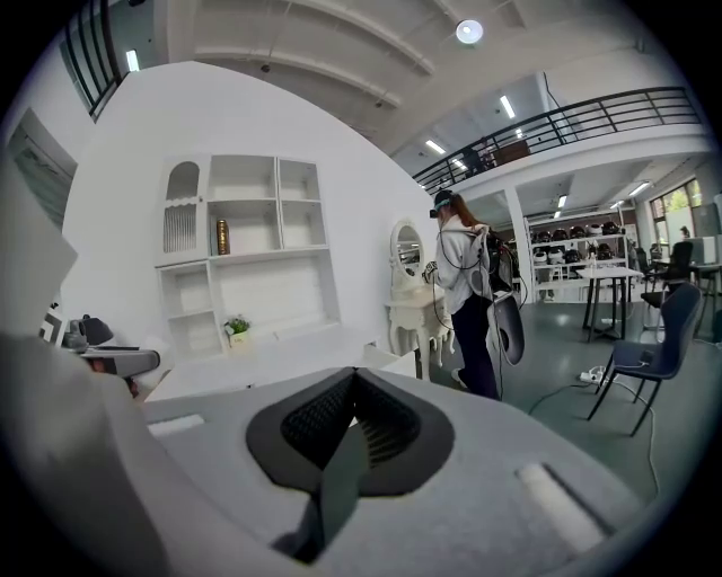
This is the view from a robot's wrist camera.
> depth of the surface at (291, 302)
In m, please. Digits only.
1.155
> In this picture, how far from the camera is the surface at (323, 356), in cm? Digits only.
66.7
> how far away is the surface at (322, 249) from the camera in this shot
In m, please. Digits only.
1.068
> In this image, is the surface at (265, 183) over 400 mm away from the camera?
yes
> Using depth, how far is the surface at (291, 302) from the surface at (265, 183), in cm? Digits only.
89.9
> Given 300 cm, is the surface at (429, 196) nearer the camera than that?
yes
